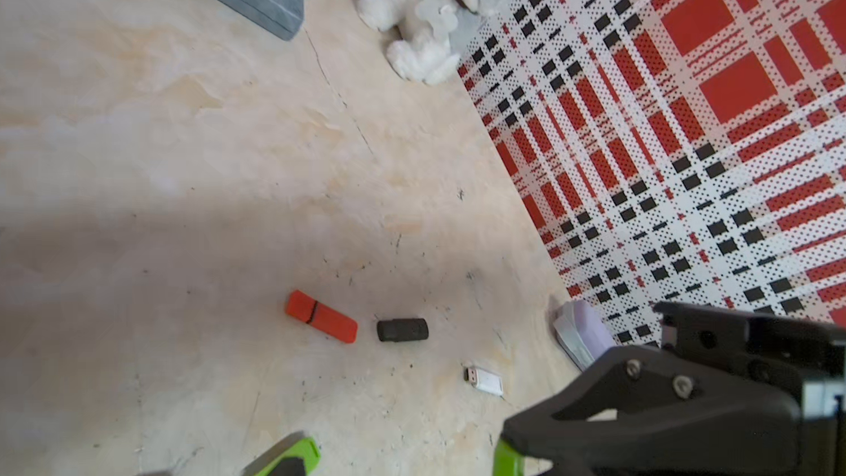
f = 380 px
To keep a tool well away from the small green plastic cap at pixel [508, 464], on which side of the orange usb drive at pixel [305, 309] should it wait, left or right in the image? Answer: Left
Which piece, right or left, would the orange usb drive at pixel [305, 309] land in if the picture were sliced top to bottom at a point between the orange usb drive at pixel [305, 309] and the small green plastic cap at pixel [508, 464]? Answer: Left
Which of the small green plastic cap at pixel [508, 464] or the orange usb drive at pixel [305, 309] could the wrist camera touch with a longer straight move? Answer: The orange usb drive
